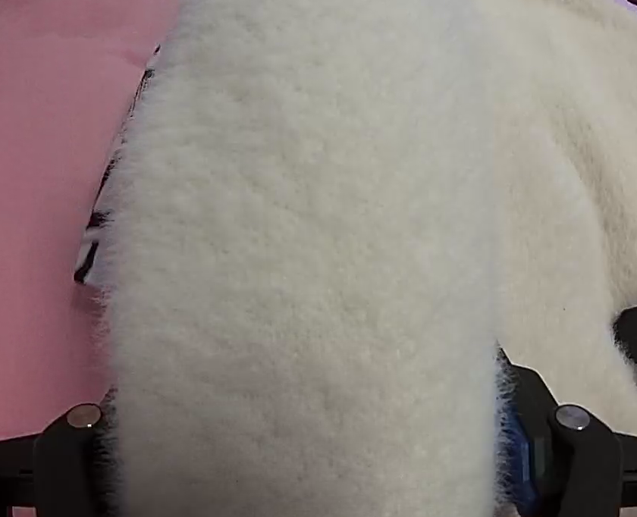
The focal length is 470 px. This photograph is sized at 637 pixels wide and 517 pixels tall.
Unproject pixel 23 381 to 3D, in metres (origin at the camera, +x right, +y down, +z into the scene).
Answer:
(-0.290, 0.130, 0.388)

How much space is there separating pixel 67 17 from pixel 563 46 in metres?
0.705

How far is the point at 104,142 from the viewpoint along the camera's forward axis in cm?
51.8

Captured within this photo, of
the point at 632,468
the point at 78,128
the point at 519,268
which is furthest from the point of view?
the point at 78,128

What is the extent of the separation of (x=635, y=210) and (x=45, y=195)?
54.8cm

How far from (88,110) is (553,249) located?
0.568 meters

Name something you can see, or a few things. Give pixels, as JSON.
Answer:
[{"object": "thick cream fleece garment", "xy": [363, 145]}]

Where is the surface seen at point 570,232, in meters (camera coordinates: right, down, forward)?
(0.097, -0.008, 0.162)

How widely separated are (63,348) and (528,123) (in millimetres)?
441

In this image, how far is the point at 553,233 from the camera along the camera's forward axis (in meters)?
0.160

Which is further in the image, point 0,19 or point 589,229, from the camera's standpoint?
point 0,19

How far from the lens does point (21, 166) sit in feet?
1.573

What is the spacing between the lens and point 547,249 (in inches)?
6.20

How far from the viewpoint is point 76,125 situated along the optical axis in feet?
1.707

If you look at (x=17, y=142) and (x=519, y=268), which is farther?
(x=17, y=142)

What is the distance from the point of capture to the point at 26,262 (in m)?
0.437

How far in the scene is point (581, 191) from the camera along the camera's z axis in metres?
0.170

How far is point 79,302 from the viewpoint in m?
0.436
